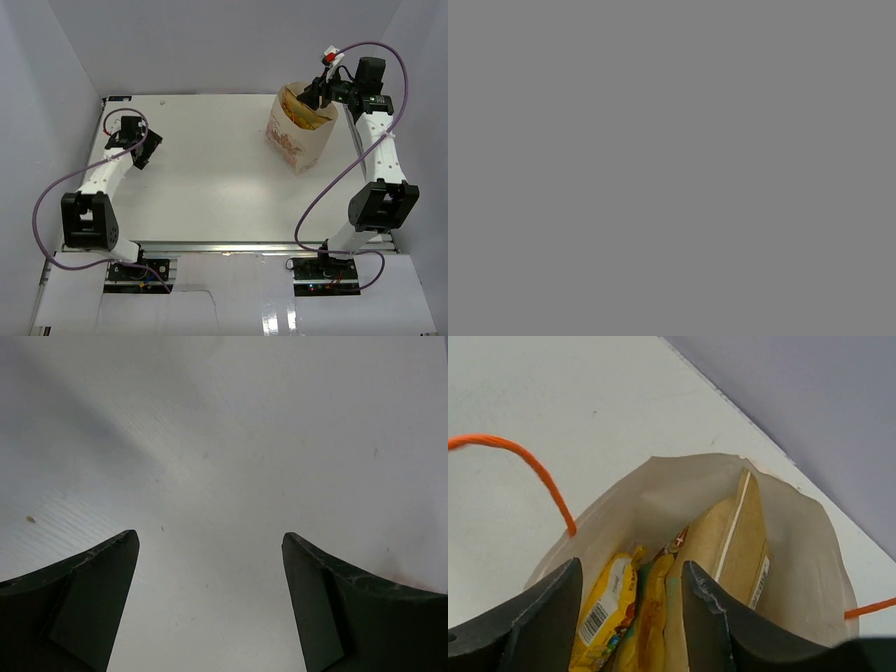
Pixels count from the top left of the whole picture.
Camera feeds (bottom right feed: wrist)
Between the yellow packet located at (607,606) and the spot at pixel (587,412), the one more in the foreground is the yellow packet located at (607,606).
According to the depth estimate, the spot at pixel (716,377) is 24 in from the camera.
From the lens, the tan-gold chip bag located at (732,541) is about 9 in away.
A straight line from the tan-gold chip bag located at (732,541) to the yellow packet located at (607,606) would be 5 in long.
